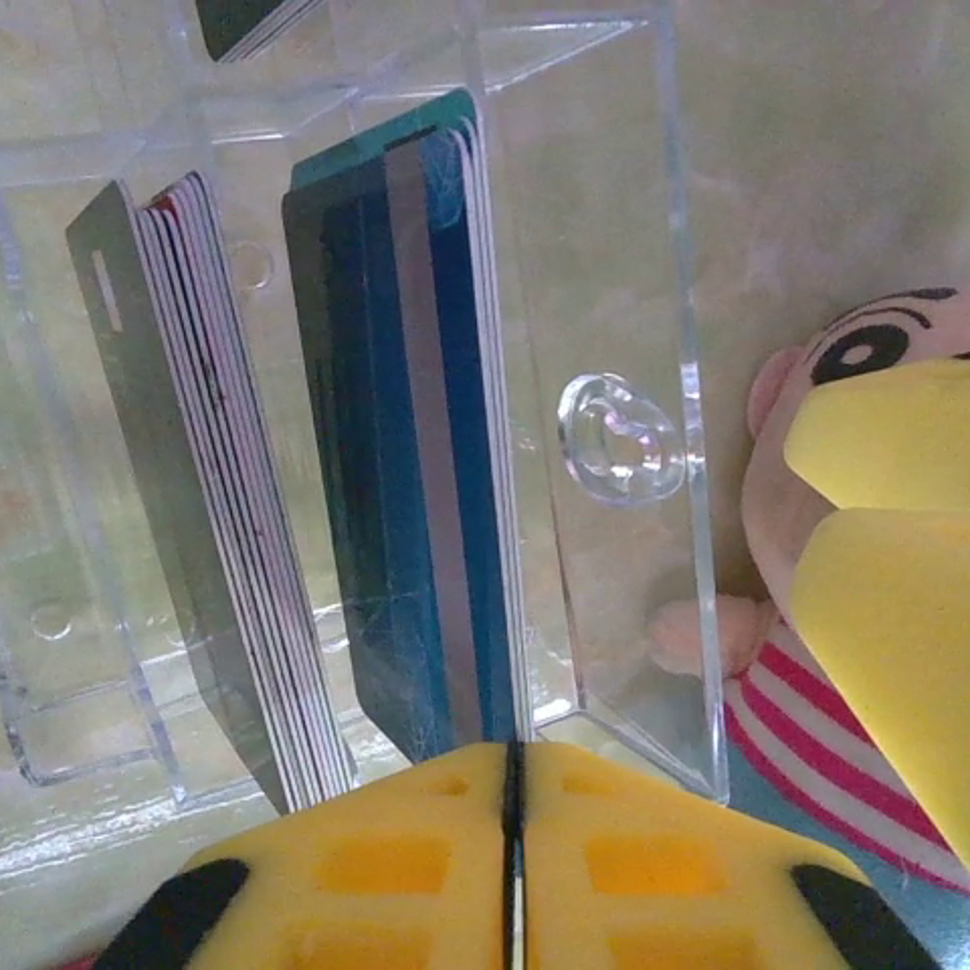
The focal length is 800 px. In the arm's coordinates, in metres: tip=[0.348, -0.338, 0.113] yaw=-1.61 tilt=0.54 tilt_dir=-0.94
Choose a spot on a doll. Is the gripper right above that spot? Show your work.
Doll: pixel (811, 772)
Going straight down, the gripper lands at: (474, 687)
Gap right in the image ≈ 0.096 m
Gap up in the image ≈ -0.051 m
Image right, in the arm's axes = (cos(yaw), sin(yaw)) = (cos(-1.61), sin(-1.61)) = (-0.039, -0.999)
Image up, in the arm's axes = (-sin(yaw), cos(yaw)) = (0.999, -0.039)
Move = gap right * image right + gap up * image up = 0.096 * (-0.039, -0.999) + (-0.051) * (0.999, -0.039) = (-0.055, -0.094) m
New position = tip + move = (0.348, -0.338) + (-0.055, -0.094) = (0.293, -0.432) m
Length of the move = sqrt((-0.055)^2 + (-0.094)^2) = 0.109 m
Lined up (within 0.02 m)? 0.109 >= 0.02, so no
